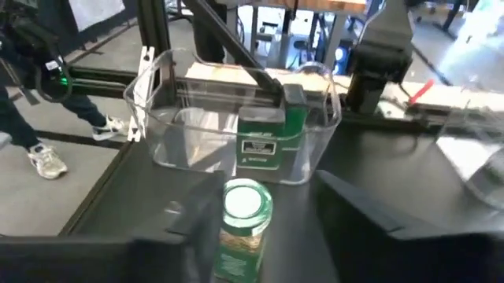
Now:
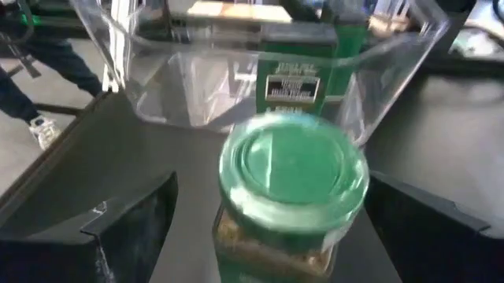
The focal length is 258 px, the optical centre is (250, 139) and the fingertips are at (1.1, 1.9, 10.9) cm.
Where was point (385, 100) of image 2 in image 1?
[317, 156]
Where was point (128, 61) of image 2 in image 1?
[147, 124]
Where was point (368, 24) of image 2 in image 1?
[308, 104]
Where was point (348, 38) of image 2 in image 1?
[295, 112]
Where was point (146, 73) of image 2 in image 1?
[160, 128]
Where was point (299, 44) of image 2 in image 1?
[262, 123]
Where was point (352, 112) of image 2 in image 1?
[298, 162]
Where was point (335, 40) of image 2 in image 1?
[283, 121]
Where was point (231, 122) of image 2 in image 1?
[219, 160]
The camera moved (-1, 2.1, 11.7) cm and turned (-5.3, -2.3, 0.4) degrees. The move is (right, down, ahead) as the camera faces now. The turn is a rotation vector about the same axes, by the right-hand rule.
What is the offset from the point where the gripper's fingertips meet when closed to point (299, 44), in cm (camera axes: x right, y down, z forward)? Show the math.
Match in image 1: (262, 123)
Lens distortion: small
Corrected for the turn = (262, 123) rotated by (5.3, 2.3, -0.4) degrees = (272, 99)
Disparity in y = 99 - 44 = 55 px
Pixels from centre = 99 - 139 = -40 px
Depth = (focal length * move down - pixels from centre * move ahead) / disparity = (258 * 2.1 - (-40) * 11.7) / 55 = (541.8 - (-468)) / 55 = 1009.8 / 55 = 18.4 cm
Right of the camera = (x - centre x) * depth / focal length = (299 - 250) * 18.4 / 258 = 3.5 cm
Down from the camera = (y - centre y) * depth / focal length = (44 - 139) * 18.4 / 258 = -6.8 cm
Offset = (right, down, depth) - fingertips = (3.5, -6.8, 18.4) - (1.1, 1.9, 10.9) = (2.4, -8.7, 7.5) cm
Between the fingers? no
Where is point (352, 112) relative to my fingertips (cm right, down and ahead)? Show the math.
Match in image 1: (298, 162)
Lens distortion: small
Corrected for the turn = (298, 162) rotated by (5.3, 2.3, -0.4) degrees = (309, 138)
Disparity in x = 309 - 352 = -43 px
Pixels from centre = 309 - 250 = 59 px
Depth = (focal length * move right - pixels from centre * move ahead) / disparity = (258 * (-1) - 59 * 11.7) / (-43) = (-258 - 690.3) / (-43) = -948.3 / (-43) = 22.1 cm
Right of the camera = (x - centre x) * depth / focal length = (352 - 250) * 22.1 / 258 = 8.7 cm
Down from the camera = (y - centre y) * depth / focal length = (112 - 139) * 22.1 / 258 = -2.3 cm
Offset = (right, down, depth) - fingertips = (8.7, -2.3, 22.1) - (1.1, 1.9, 10.9) = (7.6, -4.2, 11.2) cm
Between the fingers? no
